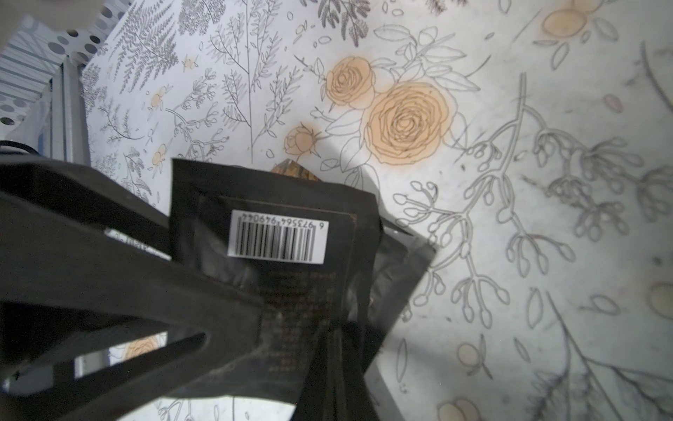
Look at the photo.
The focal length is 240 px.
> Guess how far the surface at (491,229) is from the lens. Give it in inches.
3.4
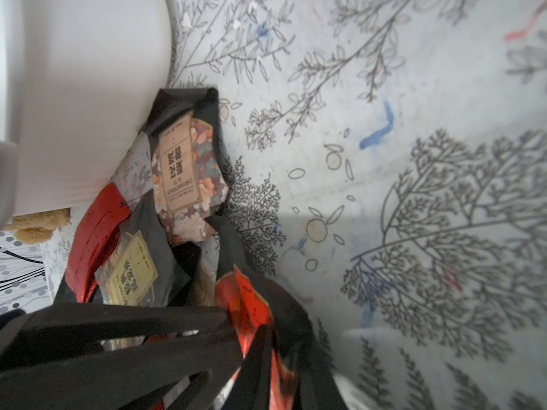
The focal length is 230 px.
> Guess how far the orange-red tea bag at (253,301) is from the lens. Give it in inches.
3.9
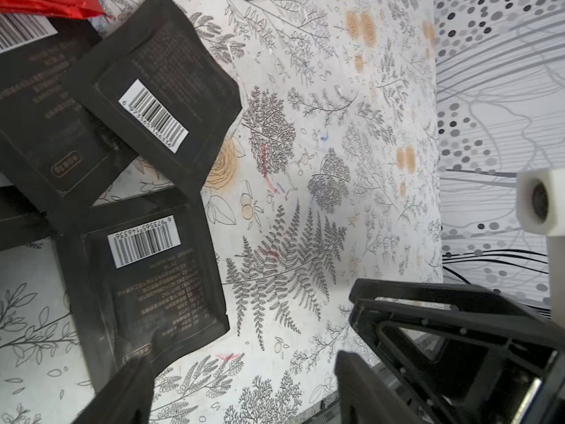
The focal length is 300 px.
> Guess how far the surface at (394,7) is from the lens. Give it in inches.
17.3
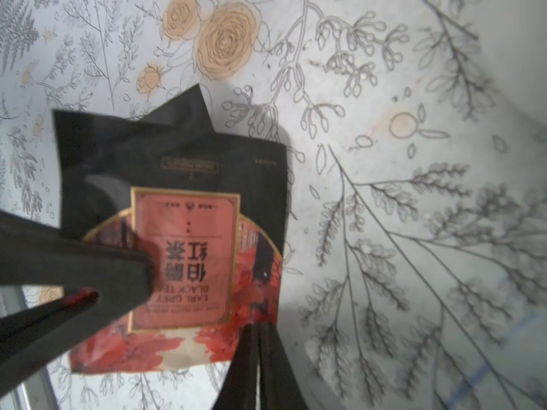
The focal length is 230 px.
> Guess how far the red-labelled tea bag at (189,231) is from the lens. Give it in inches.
3.3
